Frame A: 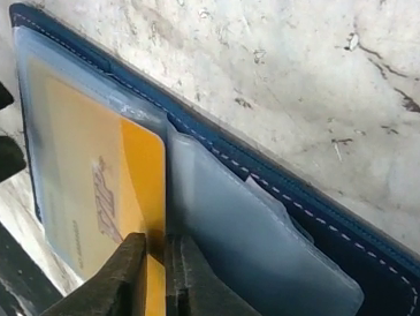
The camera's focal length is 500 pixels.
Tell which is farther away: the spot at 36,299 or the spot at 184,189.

the spot at 36,299

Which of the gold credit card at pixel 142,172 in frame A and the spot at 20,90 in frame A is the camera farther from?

the spot at 20,90 in frame A

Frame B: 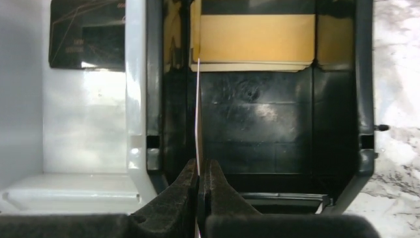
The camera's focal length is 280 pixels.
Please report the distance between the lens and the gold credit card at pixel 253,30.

about 8 inches

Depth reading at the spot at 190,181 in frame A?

about 5 inches

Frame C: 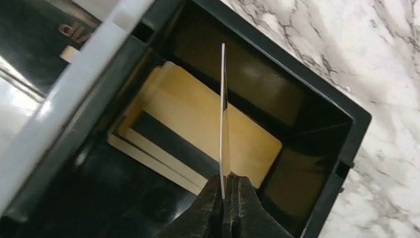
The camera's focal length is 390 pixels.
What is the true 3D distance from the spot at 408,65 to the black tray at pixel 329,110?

about 6 inches

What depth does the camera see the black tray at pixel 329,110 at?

about 8 inches

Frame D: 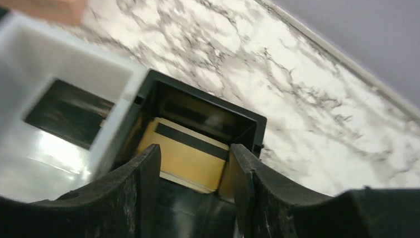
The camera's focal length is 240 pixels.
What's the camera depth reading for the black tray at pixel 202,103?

about 9 inches

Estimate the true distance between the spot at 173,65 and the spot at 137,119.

about 5 inches

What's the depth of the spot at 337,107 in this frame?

about 15 inches

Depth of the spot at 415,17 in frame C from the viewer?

about 12 inches

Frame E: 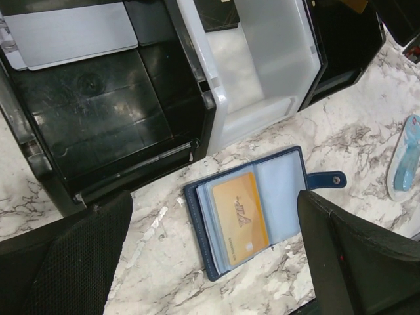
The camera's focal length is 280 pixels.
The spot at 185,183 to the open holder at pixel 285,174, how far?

about 5 inches

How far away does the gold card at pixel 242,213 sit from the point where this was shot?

about 12 inches

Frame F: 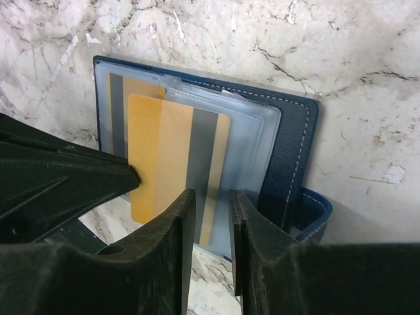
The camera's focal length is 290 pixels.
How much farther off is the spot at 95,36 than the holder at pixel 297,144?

about 3 inches

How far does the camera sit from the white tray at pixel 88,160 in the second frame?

about 9 inches

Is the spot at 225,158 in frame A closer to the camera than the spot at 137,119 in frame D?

yes

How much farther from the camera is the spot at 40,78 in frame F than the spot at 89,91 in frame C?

5 inches

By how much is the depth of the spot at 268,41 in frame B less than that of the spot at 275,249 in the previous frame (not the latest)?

5 inches

